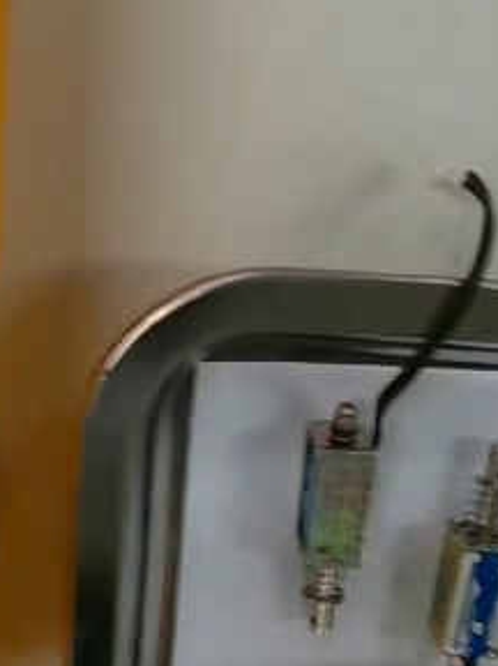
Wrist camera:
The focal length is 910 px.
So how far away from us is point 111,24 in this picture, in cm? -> 18.7 cm.
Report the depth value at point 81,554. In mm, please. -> 178 mm.
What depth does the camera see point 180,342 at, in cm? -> 17.3 cm.
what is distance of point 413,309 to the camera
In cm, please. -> 17.7 cm.
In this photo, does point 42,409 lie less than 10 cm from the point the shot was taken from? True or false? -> False.
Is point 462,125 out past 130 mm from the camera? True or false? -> True.
